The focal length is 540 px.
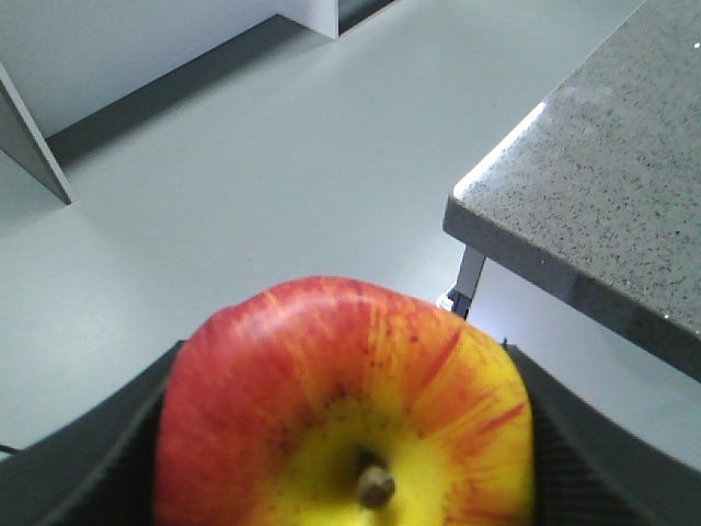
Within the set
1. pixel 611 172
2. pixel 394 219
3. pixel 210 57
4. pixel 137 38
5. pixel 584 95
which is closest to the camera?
pixel 611 172

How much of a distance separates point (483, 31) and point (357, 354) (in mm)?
2292

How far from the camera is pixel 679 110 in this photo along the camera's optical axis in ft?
1.57

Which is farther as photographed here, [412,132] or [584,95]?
[412,132]

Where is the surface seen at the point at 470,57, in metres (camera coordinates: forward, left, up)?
(2.029, -0.449, 0.696)

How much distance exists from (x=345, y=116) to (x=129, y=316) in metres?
0.93

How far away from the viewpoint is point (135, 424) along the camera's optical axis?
0.262 feet

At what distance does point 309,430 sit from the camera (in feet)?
0.27

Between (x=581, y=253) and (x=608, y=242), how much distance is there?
0.02m

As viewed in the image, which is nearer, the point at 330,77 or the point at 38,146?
the point at 38,146

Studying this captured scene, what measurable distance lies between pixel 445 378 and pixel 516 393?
0.01 m

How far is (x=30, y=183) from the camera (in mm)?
1605

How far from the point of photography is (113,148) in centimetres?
170.7

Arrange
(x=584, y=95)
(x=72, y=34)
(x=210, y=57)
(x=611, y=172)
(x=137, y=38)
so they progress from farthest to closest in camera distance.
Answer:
(x=210, y=57) > (x=137, y=38) > (x=72, y=34) > (x=584, y=95) > (x=611, y=172)

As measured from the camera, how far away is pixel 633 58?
1.748 feet

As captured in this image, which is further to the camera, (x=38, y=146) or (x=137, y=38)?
(x=137, y=38)

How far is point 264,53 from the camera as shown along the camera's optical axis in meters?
2.05

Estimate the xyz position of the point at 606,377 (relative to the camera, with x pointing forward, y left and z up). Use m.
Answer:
(0.412, -0.193, -0.100)

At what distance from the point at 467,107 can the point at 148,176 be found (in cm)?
105.0

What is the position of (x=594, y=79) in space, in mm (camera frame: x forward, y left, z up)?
(508, -227, 153)

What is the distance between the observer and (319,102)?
6.094ft

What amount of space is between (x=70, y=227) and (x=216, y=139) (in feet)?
1.65

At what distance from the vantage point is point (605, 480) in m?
0.07
